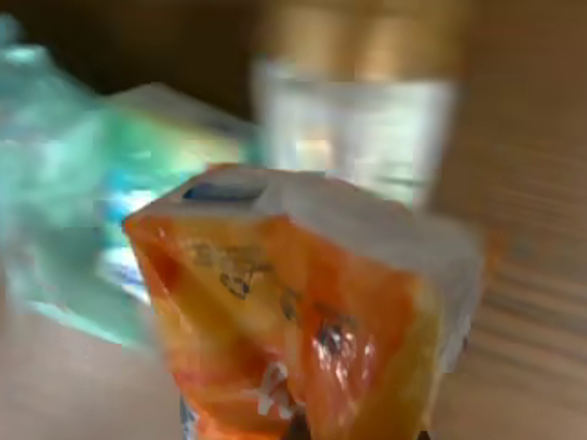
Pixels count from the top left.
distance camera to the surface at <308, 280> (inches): 3.4
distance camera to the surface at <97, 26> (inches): 9.0
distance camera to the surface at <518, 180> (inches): 6.8
